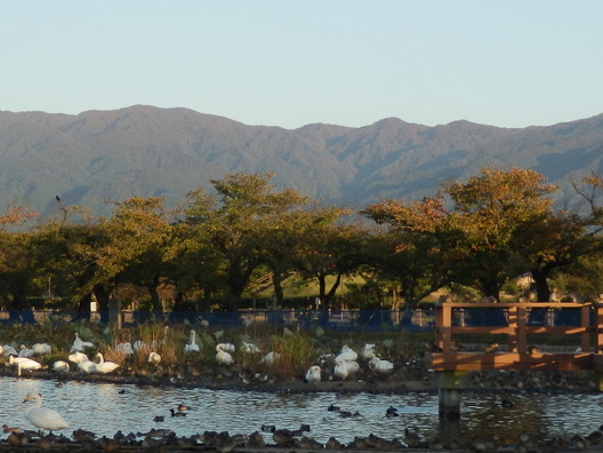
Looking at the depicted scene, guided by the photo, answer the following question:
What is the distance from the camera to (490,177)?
65.1 metres

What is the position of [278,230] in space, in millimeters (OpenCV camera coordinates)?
(-1244, 214, 72580)

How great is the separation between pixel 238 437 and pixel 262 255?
4759 centimetres

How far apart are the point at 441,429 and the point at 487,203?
115 ft

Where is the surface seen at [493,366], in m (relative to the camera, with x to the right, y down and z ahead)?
(4.47, 3.25, 31.36)

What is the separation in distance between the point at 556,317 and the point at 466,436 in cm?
2611

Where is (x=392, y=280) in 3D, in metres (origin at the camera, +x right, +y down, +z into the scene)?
(4.88, 2.92, 72.76)

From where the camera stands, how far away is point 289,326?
2457 inches

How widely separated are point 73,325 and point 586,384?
2768cm

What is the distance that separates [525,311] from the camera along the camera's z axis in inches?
1260

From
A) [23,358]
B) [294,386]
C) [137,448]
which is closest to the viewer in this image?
[137,448]

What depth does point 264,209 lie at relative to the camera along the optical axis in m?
77.5

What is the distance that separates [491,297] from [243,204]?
18.8m

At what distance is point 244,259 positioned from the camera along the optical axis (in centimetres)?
7537

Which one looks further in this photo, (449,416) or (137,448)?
(449,416)

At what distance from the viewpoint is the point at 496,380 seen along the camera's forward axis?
41820 millimetres

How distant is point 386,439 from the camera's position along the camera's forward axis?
27.3 metres

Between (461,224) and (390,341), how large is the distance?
1057cm

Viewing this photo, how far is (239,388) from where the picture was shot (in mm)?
42819

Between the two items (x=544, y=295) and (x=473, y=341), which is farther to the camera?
(x=544, y=295)

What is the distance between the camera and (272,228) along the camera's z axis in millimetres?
73282

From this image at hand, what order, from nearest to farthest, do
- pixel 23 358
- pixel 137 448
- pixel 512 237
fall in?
1. pixel 137 448
2. pixel 23 358
3. pixel 512 237

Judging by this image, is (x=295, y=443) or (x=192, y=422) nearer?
(x=295, y=443)
